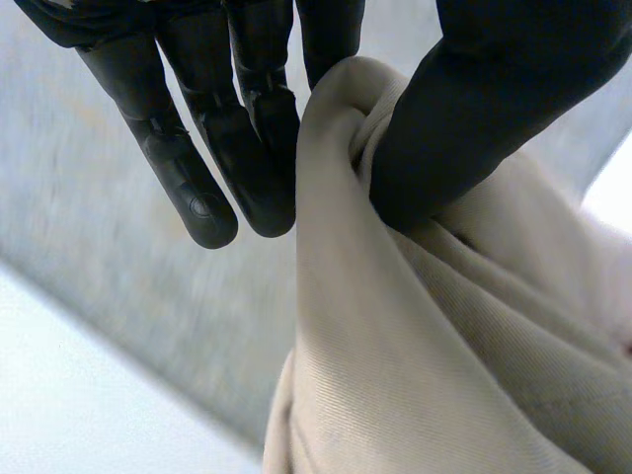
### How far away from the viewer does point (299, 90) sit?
The depth of point (299, 90) is 20.0 in.

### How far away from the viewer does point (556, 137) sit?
The depth of point (556, 137) is 20.7 in.

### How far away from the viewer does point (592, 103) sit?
The depth of point (592, 103) is 20.8 in.

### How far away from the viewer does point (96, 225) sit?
The depth of point (96, 225) is 19.6 in.

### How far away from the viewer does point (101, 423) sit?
The depth of point (101, 423) is 16.1 in.

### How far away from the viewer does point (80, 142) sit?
The depth of point (80, 142) is 19.6 in.

